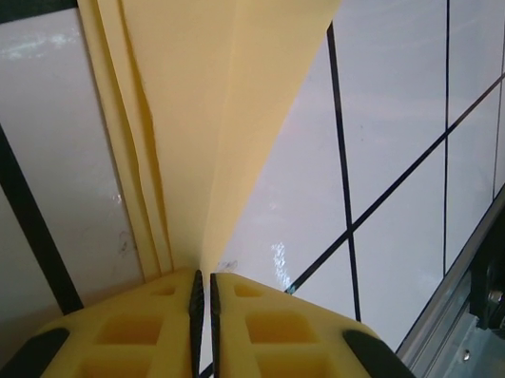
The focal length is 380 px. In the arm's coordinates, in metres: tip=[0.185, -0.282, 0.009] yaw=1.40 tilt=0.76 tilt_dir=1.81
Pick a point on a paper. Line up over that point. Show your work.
Paper: pixel (183, 93)
Going straight down, the gripper lands at: (197, 284)
Error right in the picture ≈ -0.004 m
Error up in the picture ≈ 0.048 m
Picture right, in the arm's axes = (cos(yaw), sin(yaw)) = (cos(1.40), sin(1.40)) = (0.170, 0.985)
Picture up, in the arm's axes = (-sin(yaw), cos(yaw)) = (-0.985, 0.170)
Move = error right × picture right + error up × picture up = -0.004 × (0.170, 0.985) + 0.048 × (-0.985, 0.170) = (-0.048, 0.004) m
Target = tip + move = (0.185, -0.282) + (-0.048, 0.004) = (0.137, -0.278) m
Distance to move = √((-0.048)² + 0.004²) = 0.048 m
Lined up already (within 0.02 m)? 0.048 ≥ 0.02, so no
